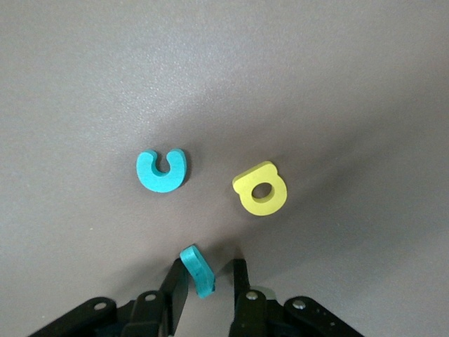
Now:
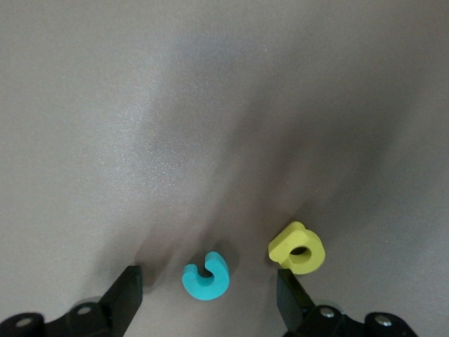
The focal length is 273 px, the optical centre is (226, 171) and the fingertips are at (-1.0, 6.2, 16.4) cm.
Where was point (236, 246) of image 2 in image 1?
[204, 152]
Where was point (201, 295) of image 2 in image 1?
[147, 183]
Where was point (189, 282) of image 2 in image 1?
[142, 163]
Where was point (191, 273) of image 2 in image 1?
[149, 155]
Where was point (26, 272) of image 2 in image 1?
out of view
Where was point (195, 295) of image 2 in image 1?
[142, 179]
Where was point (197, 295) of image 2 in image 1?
[143, 181]
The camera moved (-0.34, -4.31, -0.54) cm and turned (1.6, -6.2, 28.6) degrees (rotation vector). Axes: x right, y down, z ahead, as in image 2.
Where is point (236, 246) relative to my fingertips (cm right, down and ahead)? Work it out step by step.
Match in image 1: (204, 152)
Lens distortion: small
Without the rotation = (204, 152) rotated by (-1.6, 6.2, -28.6) degrees = (228, 165)
Disparity in y = 165 - 246 = -81 px
Pixels from centre = 165 - 171 = -6 px
Depth = (focal length * move down - pixels from centre * move ahead) / disparity = (273 * (-4.31) - (-6) * (-0.54)) / (-81) = (-1176.63 - 3.24) / (-81) = -1179.87 / (-81) = 14.6 cm
Right of the camera = (x - centre x) * depth / focal length = (236 - 226) * 14.6 / 273 = 0.5 cm
Down from the camera = (y - centre y) * depth / focal length = (246 - 171) * 14.6 / 273 = 4.0 cm
Offset = (right, down, depth) - fingertips = (0.5, 4.0, 14.6) - (-1.0, 6.2, 16.4) = (1.5, -2.2, -1.8) cm
Is that point where the fingertips would close? no
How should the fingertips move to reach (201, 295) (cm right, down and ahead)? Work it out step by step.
Match in image 1: (147, 183)
Lens distortion: small
Without the rotation = (147, 183) rotated by (-1.6, 6.2, -28.6) degrees = (194, 219)
Disparity in y = 219 - 295 = -76 px
Pixels from centre = 219 - 171 = 48 px
Depth = (focal length * move down - pixels from centre * move ahead) / disparity = (273 * (-4.31) - 48 * (-0.54)) / (-76) = (-1176.63 - (-25.92)) / (-76) = -1150.71 / (-76) = 15.1 cm
Right of the camera = (x - centre x) * depth / focal length = (201 - 226) * 15.1 / 273 = -1.4 cm
Down from the camera = (y - centre y) * depth / focal length = (295 - 171) * 15.1 / 273 = 6.9 cm
Offset = (right, down, depth) - fingertips = (-1.4, 6.9, 15.1) - (-1.0, 6.2, 16.4) = (-0.4, 0.7, -1.3) cm
Is that point where the fingertips would close? yes
